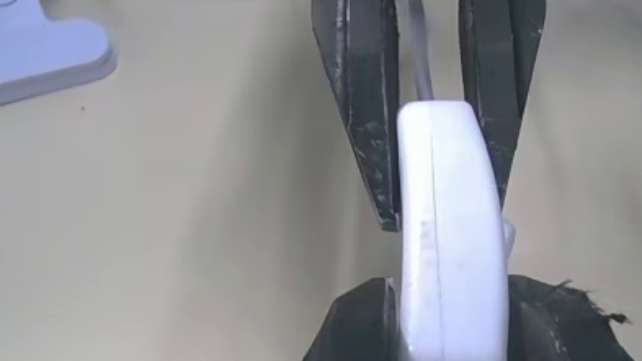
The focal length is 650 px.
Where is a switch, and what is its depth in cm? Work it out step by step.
Location: (451, 252)
Edges: (398, 299), (506, 299)
Apparent size = 506 − 398 = 108 px
Actual size ≈ 1.4 cm
Distance from the camera = focal length × actual size / apparent size = 650 × 1.4 / 108 = 8.4 cm
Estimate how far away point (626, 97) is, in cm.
28.3
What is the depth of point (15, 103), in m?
0.28
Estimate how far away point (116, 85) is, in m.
0.29
